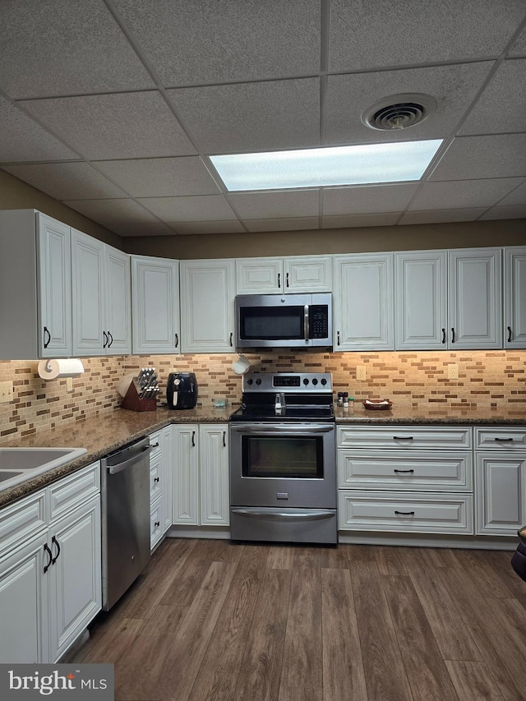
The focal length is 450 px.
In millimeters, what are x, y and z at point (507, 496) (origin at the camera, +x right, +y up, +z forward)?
(1670, -999, 3078)

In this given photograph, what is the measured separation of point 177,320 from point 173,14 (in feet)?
8.18

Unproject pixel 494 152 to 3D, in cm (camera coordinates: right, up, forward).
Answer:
(121, 104, 236)

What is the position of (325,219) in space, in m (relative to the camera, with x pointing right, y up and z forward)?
(0.50, 1.03, 3.57)

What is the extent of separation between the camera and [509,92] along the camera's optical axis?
71.1 inches

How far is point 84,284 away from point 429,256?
2.50m

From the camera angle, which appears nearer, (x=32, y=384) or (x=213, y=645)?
(x=213, y=645)

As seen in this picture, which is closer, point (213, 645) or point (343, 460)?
point (213, 645)

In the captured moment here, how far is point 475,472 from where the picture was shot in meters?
3.11

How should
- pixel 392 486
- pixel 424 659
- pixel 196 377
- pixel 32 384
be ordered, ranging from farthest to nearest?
1. pixel 196 377
2. pixel 392 486
3. pixel 32 384
4. pixel 424 659

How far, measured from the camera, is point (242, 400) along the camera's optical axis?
3.85 meters

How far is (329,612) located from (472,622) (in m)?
0.72

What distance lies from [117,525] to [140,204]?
6.85ft

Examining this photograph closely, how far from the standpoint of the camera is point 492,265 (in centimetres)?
341

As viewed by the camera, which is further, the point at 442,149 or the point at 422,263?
the point at 422,263

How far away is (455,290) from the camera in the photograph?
344 cm

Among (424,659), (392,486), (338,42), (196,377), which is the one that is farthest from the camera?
(196,377)

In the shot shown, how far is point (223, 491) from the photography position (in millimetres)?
3322

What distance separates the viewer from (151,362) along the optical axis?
4035 millimetres

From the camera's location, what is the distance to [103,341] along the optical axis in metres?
2.96

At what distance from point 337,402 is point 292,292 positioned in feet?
3.31

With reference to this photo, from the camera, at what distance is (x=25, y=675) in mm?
1655

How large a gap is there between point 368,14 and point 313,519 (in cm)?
286
